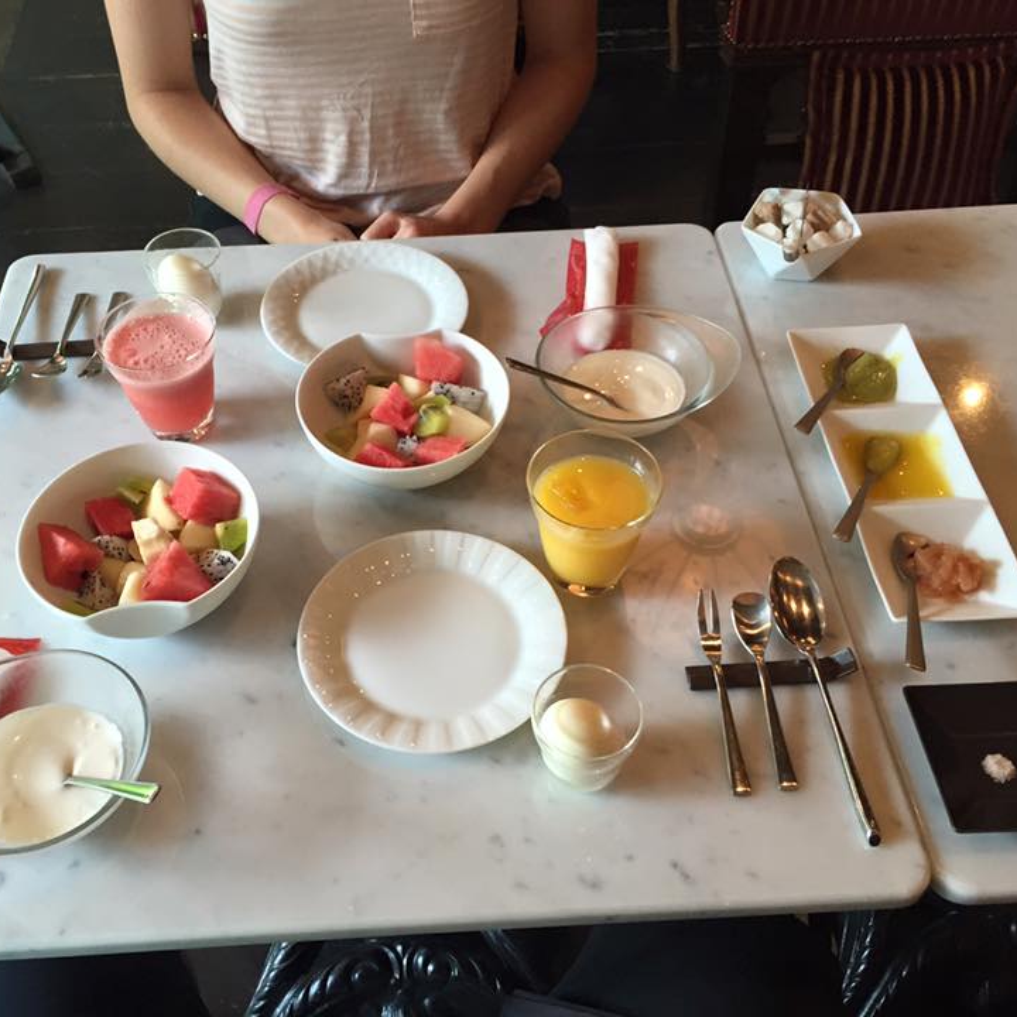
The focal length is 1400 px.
Is the white ceramic dish at (913, 514) small enough across to fit a 10 cm opening? Write 1 for yes and 0 for no.
1
Could you tell me how long the silver spoon at (807, 637) is in the real world (cm)?
19.8
Tell me how far into the scene the white ceramic dish at (913, 514) sits, measured from the camera. (Unit: cm)
96.0
